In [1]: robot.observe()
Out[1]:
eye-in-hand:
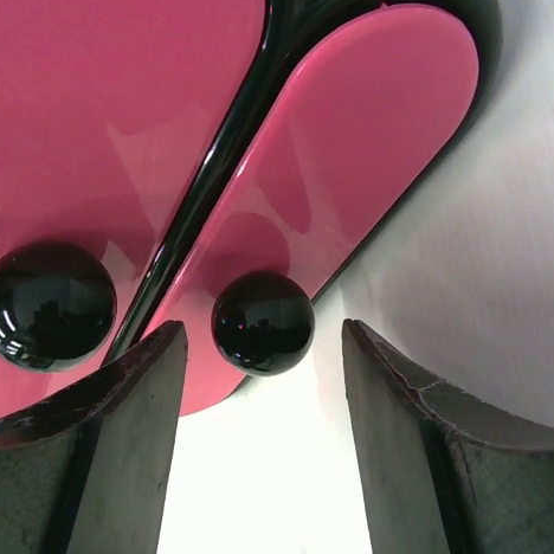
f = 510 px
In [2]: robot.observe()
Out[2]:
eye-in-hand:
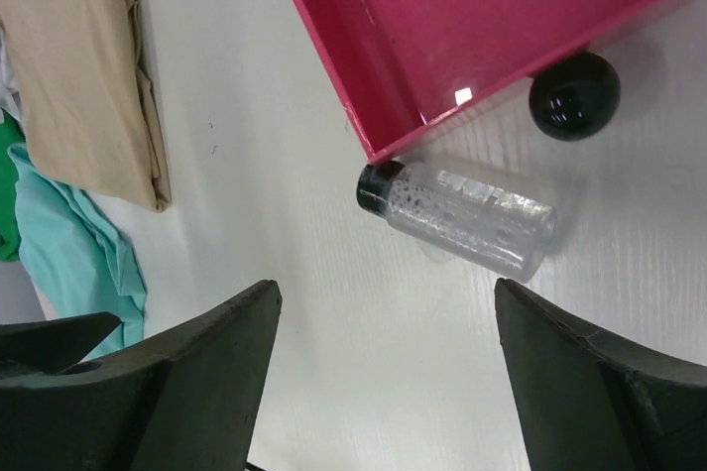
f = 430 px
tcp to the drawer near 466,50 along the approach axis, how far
Approximately 4.2 inches
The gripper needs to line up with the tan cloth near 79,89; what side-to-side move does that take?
Left: 10.5 inches
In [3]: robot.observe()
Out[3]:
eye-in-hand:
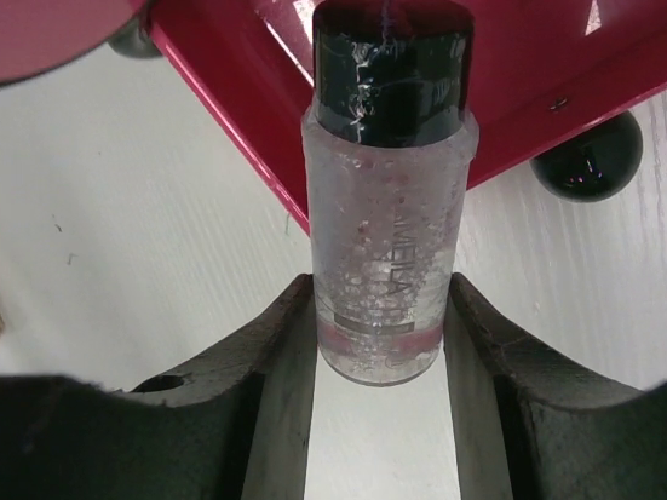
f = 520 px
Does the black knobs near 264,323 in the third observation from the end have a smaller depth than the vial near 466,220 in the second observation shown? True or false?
True
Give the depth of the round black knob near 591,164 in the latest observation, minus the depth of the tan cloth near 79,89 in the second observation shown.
-8.7 inches
